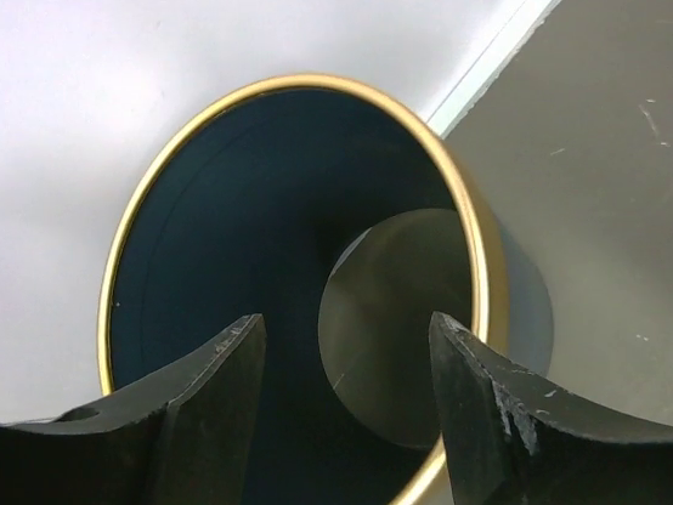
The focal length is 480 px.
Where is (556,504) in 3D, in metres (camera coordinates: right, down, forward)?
(0.028, 0.033, 0.059)

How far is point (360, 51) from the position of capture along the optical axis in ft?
1.199

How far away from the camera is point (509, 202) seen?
42.1cm

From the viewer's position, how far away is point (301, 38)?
1.067ft

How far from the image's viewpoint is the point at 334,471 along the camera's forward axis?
0.317 m

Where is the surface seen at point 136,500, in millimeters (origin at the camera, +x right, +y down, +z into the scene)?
(-27, 33, 62)

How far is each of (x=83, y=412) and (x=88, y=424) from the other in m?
0.013

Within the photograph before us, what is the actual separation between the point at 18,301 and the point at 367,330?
0.938 feet

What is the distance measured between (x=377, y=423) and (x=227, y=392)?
362 mm

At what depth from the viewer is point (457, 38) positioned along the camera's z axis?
42.4 centimetres

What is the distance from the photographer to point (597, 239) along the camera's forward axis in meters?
0.382

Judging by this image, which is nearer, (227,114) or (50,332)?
(227,114)

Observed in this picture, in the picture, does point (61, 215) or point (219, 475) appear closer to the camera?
point (219, 475)

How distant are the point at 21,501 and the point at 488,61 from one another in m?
0.488

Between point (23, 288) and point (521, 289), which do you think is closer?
point (23, 288)

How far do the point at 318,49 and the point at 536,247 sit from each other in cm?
23.9

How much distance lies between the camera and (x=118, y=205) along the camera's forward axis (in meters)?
0.317

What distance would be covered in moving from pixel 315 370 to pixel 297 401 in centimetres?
6.4

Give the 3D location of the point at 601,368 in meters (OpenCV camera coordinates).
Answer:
(0.208, 0.091, 0.364)

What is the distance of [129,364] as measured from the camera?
0.257 metres

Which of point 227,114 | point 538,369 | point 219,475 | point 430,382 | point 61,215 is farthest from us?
point 430,382

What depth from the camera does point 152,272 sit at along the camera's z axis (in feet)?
0.899

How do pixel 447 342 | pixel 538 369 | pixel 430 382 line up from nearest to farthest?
pixel 447 342 < pixel 538 369 < pixel 430 382
